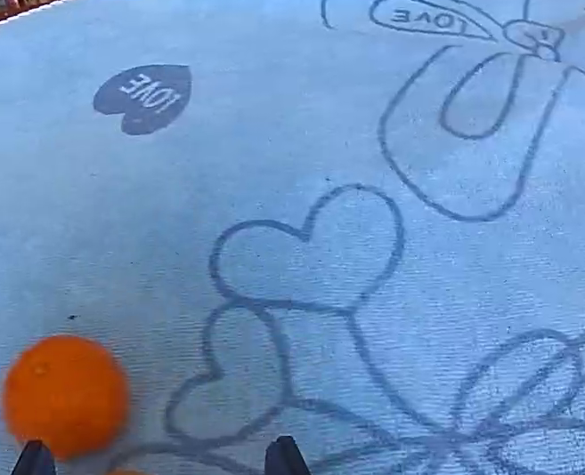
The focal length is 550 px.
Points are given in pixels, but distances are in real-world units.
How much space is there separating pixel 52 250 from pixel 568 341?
8.22 inches

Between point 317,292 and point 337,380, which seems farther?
point 317,292

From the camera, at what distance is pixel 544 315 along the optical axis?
17.9 cm

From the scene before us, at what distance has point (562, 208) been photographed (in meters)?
0.213

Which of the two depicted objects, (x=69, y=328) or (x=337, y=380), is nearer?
(x=337, y=380)

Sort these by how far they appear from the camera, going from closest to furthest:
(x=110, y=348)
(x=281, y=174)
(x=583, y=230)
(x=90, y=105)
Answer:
1. (x=110, y=348)
2. (x=583, y=230)
3. (x=281, y=174)
4. (x=90, y=105)

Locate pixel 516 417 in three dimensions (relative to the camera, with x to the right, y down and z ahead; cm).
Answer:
(7.2, 5.2, 15.4)

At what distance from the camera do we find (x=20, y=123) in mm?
315

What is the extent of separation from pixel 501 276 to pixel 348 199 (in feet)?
0.226

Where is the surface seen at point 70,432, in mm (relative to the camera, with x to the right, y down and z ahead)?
(-63, 56, 142)

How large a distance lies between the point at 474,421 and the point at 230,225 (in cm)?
12.0

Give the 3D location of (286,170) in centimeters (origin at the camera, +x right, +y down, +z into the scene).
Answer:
(-0.2, -2.9, 24.1)

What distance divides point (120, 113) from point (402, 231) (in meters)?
0.181

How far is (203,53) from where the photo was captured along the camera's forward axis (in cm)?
34.2

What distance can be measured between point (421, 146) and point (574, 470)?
152mm

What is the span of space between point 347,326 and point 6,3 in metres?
1.739

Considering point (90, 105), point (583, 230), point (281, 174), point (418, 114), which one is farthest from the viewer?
point (90, 105)

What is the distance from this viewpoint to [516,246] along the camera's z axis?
20.1cm

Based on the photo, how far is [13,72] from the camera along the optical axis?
359 mm

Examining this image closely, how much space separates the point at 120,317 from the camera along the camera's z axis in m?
0.193

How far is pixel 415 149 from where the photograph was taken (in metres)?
0.243

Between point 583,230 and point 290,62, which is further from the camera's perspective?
point 290,62

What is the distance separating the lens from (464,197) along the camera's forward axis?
0.723 feet
